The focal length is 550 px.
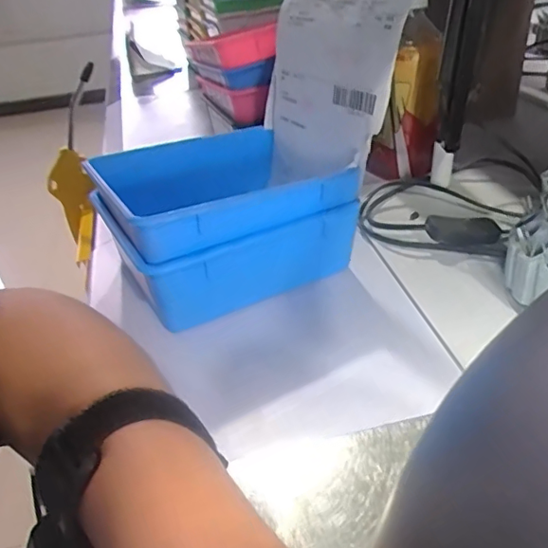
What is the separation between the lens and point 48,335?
0.901ft

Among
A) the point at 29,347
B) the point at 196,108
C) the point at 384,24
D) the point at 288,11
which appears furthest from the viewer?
the point at 196,108

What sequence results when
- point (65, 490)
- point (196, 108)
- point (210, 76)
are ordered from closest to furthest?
point (65, 490) → point (210, 76) → point (196, 108)

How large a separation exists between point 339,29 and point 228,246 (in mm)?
179

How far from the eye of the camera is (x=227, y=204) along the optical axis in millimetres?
358

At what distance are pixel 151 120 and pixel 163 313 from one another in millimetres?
718

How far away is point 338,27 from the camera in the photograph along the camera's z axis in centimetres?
40.0

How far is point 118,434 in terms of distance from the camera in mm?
203

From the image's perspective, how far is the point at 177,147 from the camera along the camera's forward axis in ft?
1.64

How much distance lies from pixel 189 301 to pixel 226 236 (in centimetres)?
5.6

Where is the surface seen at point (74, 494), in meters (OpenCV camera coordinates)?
(-0.071, 0.078, 0.195)

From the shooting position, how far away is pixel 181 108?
1009 millimetres

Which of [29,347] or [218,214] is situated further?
[218,214]

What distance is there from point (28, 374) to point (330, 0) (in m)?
0.34

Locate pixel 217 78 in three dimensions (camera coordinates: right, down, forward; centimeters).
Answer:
(-6.4, -22.1, 61.9)

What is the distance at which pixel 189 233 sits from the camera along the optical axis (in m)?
0.35

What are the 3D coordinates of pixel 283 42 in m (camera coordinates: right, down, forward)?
(0.009, -0.199, 0.471)

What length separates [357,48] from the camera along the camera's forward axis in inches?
15.34

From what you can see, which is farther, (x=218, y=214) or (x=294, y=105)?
(x=294, y=105)

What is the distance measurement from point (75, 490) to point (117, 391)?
4.3 cm

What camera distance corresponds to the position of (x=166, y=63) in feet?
4.14

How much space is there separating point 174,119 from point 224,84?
46.8cm

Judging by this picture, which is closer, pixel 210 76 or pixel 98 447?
pixel 98 447
